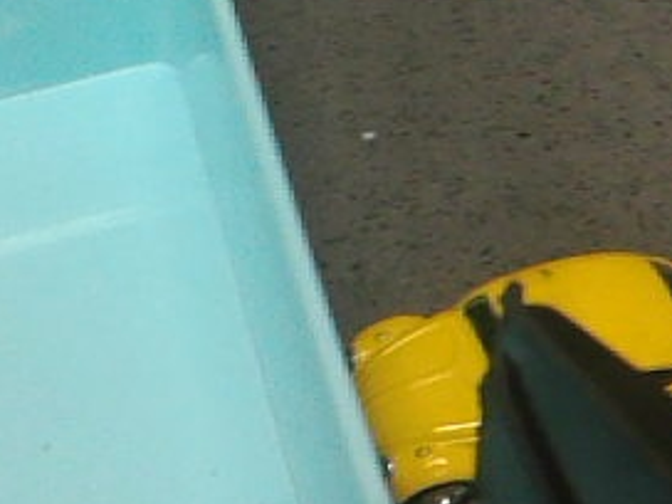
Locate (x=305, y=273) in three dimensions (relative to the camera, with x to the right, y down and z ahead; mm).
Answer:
(-6, 4, 240)

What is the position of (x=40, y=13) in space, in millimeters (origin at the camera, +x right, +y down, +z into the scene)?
(-96, -77, 384)

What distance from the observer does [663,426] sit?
0.303 ft

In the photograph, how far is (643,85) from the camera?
0.41 metres

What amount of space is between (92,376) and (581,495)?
0.26 metres

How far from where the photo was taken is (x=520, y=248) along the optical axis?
0.37m

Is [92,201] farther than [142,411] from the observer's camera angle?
Yes

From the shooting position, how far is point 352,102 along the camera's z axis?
1.332 feet

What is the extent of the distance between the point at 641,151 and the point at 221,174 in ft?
0.43

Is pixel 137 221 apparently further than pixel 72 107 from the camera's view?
No

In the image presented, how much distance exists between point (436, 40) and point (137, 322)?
0.15 meters

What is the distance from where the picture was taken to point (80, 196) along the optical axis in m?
0.38

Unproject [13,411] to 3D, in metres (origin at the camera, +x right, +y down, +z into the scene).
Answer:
(-0.091, 0.045, 0.341)

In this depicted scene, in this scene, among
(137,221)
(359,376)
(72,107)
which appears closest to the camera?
(359,376)

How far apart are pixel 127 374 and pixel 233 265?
4.6 centimetres

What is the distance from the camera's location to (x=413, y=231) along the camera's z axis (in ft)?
1.23

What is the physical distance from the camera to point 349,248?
0.37 metres

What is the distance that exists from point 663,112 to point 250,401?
16.4cm

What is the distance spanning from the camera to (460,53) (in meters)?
0.42

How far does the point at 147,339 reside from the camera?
0.35 meters

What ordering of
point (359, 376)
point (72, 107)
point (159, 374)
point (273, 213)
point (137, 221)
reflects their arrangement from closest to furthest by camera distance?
point (273, 213), point (359, 376), point (159, 374), point (137, 221), point (72, 107)

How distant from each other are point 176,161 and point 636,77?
0.500ft
